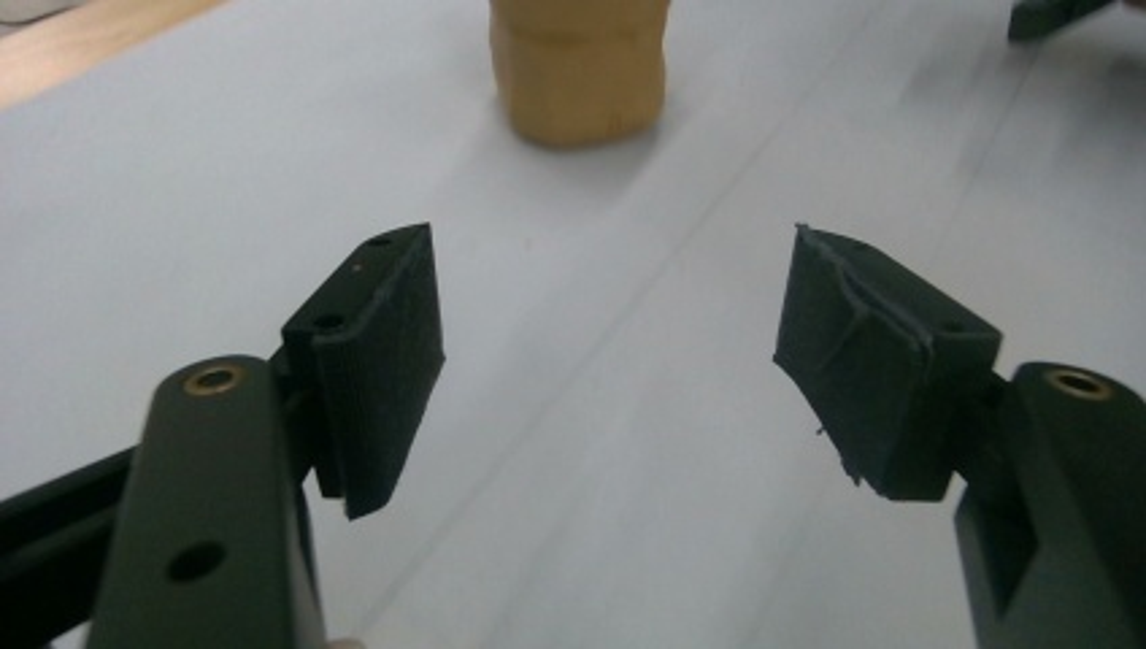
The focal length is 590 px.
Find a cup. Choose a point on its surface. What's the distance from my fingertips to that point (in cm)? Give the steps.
Where the fingertips would meet: pixel (599, 299), depth ≈ 10.8 cm
Cup: pixel (579, 68), depth ≈ 24.2 cm
Forward = object depth − fingertip depth = 24.2 − 10.8 = 13.4 cm
Right of the fingertips ≈ -0.2 cm
Down from the fingertips ≈ -10.1 cm
Distance = √(forward² + right² + down²) = √(13.4² + (-0.2)² + (-10.1)²) = 16.8 cm
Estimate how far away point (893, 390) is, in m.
0.082
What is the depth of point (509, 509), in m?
0.187
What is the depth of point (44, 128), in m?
0.273
